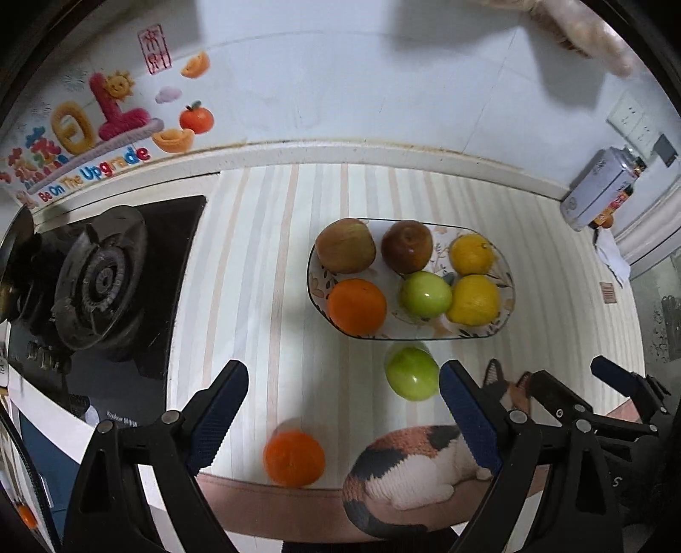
> what depth is the surface at <216, 394> at
[A] 191 millimetres
[B] 85 millimetres
[C] 127 millimetres
[D] 57 millimetres
[B]
> please estimate depth for the surface at <514, 126>
[A] 305 millimetres
[B] 2043 millimetres
[C] 1083 millimetres
[D] 574 millimetres
[A]
> Between the surface at <559, 284> and the surface at <401, 503>, which is further from where the shot was taken?
[A] the surface at <559, 284>
[B] the surface at <401, 503>
[A]
